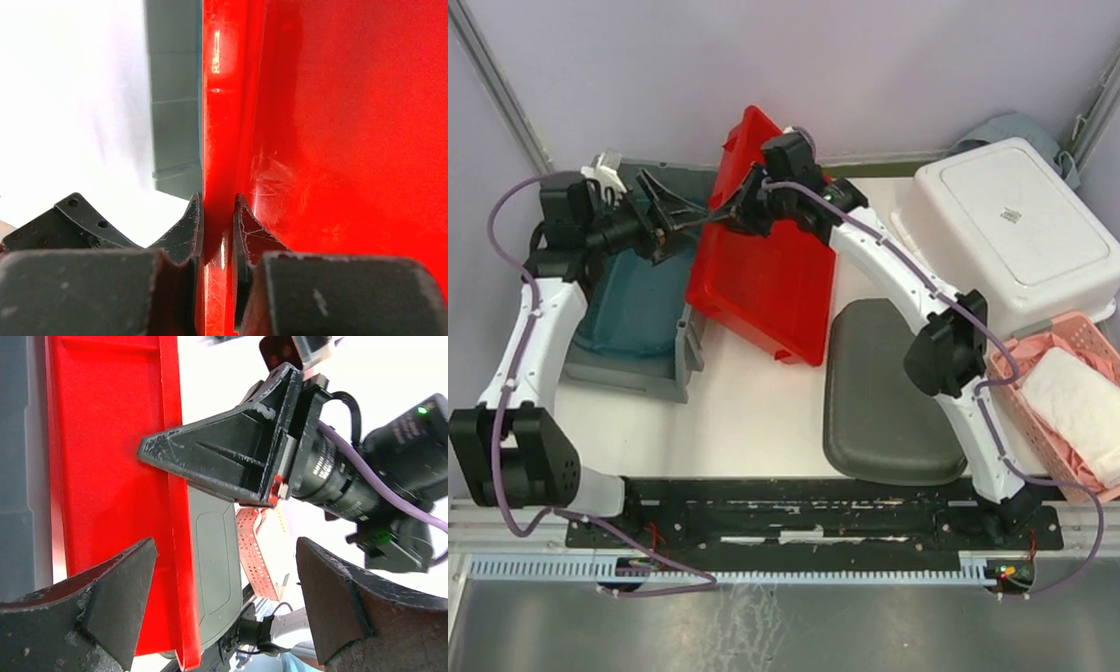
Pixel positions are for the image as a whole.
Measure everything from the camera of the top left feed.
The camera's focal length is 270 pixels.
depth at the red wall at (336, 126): 0.150 meters
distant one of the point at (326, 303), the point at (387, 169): the point at (387, 169)
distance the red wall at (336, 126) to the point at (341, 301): 0.135 meters
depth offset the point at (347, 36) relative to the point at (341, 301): 0.105 meters
